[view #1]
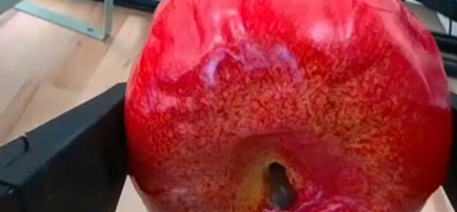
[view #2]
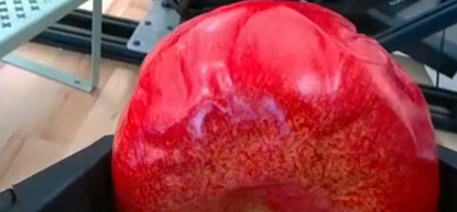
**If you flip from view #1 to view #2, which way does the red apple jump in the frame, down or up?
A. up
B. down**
B

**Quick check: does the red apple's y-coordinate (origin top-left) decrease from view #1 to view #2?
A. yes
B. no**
B

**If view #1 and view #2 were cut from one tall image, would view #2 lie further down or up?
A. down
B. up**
B

